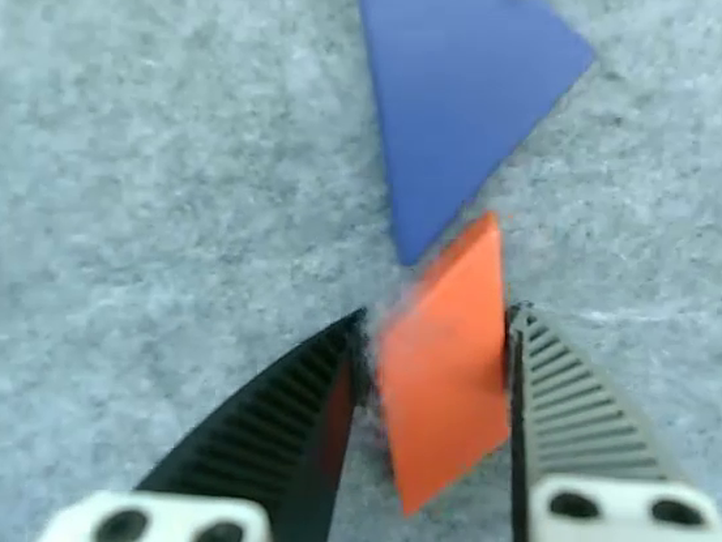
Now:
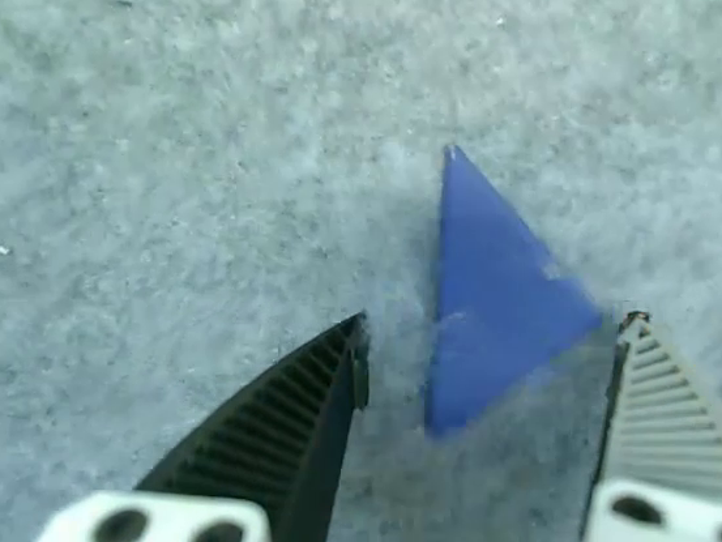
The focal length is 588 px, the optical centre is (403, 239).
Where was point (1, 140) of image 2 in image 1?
out of view
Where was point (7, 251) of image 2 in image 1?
out of view
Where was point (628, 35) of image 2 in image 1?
out of view
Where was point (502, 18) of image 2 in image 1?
out of view
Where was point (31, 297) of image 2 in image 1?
out of view
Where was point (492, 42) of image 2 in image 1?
out of view
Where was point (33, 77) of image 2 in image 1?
out of view
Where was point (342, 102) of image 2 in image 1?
out of view
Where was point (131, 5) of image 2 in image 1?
out of view
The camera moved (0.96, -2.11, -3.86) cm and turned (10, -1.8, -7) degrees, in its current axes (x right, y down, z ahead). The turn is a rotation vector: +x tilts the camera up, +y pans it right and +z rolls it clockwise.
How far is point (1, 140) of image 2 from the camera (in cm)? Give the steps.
Same point in image 1: out of view, so can't triangulate
Estimated depth: about 11.9 cm
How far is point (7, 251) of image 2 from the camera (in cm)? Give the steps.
Same point in image 1: out of view, so can't triangulate
Estimated depth: about 12.6 cm
